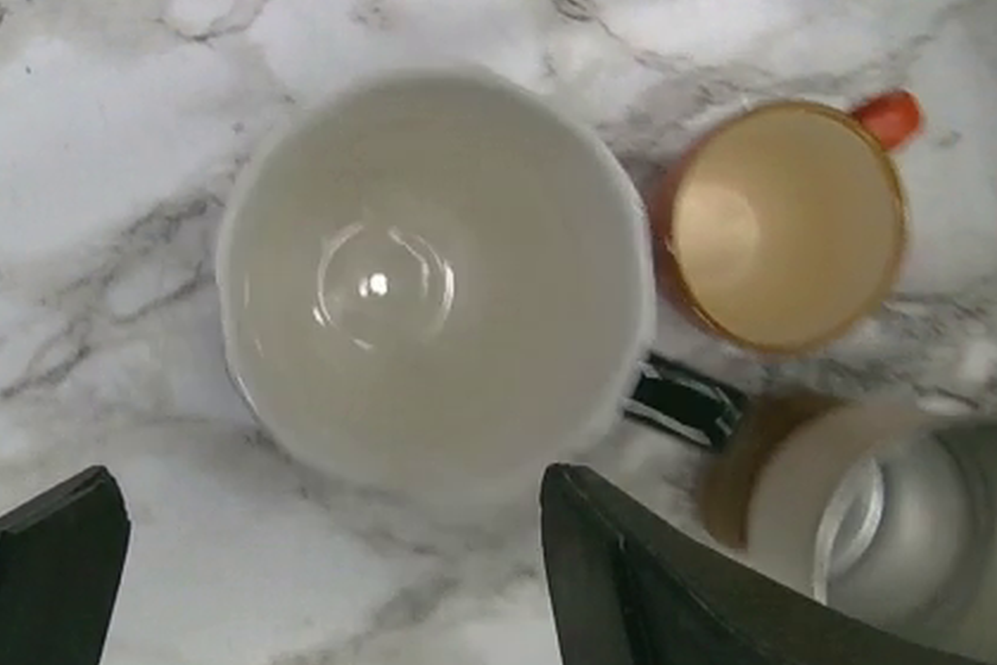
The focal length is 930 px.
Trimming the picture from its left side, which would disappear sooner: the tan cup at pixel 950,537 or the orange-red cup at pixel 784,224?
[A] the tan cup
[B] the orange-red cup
B
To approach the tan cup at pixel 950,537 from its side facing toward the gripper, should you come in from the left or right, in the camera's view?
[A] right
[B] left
B
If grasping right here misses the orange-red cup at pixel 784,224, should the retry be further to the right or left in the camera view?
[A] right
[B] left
A
